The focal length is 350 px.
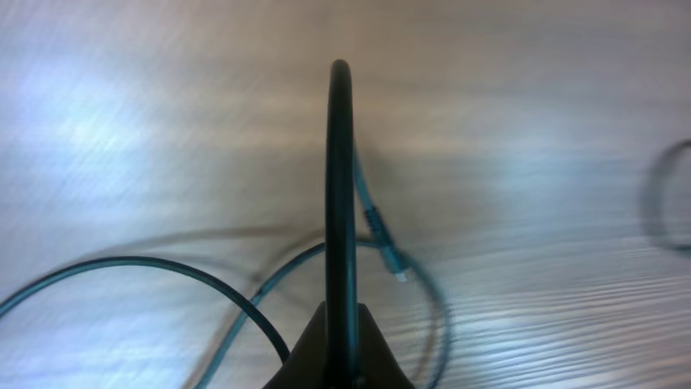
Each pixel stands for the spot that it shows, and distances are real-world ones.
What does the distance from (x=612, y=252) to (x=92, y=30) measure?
0.451m

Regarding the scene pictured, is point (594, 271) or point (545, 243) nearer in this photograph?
point (545, 243)

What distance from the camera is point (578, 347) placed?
0.338 metres

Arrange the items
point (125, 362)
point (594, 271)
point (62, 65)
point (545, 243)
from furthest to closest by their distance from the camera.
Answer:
1. point (594, 271)
2. point (545, 243)
3. point (125, 362)
4. point (62, 65)

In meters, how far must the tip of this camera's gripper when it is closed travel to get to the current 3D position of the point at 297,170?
0.154

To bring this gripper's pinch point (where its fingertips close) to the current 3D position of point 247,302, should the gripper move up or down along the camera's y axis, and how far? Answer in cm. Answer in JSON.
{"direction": "down", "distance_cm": 3.8}

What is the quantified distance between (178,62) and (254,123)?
0.056m

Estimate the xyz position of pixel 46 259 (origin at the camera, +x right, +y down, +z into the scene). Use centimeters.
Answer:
(-17.3, 3.7, 20.0)

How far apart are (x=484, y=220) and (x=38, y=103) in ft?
1.009

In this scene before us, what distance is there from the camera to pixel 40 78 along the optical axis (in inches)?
7.47

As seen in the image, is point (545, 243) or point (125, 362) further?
point (545, 243)

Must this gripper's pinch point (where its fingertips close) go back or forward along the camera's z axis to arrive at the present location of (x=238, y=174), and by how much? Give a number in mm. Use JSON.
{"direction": "forward", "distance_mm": 131}

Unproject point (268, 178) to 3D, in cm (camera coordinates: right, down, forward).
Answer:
(-5.2, -1.1, 23.2)

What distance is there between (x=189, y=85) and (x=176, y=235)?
0.303ft

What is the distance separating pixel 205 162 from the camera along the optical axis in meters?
0.220

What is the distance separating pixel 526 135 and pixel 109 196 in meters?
0.307

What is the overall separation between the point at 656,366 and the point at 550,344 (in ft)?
0.532

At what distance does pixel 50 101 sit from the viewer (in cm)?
19.2

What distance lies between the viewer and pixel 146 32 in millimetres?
202

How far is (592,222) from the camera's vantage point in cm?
32.4

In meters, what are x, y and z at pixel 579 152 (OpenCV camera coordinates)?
(0.208, -0.038, 0.310)

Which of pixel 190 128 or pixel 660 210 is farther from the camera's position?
pixel 660 210

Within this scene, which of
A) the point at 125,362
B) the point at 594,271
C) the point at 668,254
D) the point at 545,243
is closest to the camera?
the point at 125,362

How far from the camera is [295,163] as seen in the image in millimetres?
237

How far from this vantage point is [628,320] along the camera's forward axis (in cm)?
35.6

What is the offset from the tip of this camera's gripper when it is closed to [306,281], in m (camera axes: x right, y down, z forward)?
(-0.028, 0.027, 0.152)

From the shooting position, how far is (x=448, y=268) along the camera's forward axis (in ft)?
0.926
